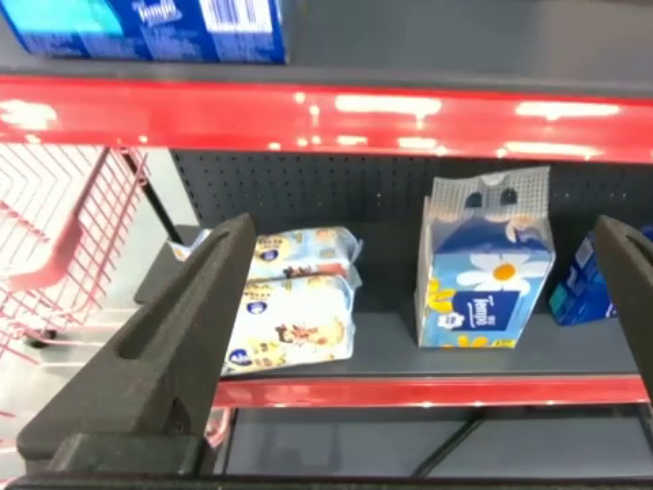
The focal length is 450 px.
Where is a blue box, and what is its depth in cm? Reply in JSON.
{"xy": [218, 31], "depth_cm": 26.1}
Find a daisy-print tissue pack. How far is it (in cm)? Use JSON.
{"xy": [487, 252], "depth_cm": 47.3}
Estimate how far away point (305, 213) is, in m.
0.760
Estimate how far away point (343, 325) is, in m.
0.543
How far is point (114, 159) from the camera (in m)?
0.600
